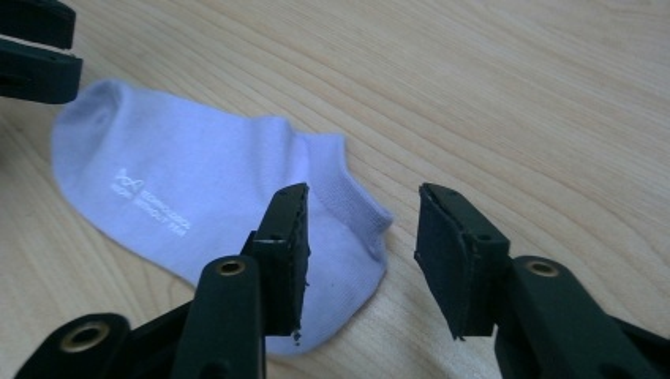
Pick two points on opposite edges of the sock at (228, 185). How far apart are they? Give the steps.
Physical span ≈ 7.9 cm
Opposite edges: (169, 268), (278, 117)
Apparent span = sqrt((278 - 169)^2 + (268 - 117)^2) = 186 px
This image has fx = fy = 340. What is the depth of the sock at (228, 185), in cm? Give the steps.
Distance from the camera = focal length * physical span / apparent span = 340 * 7.9 / 186 = 14.4 cm
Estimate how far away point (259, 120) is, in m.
0.163
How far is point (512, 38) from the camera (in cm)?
19.1
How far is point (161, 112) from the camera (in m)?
0.178
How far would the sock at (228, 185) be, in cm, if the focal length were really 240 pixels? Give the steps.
Distance from the camera = focal length * physical span / apparent span = 240 * 7.9 / 186 = 10.2 cm
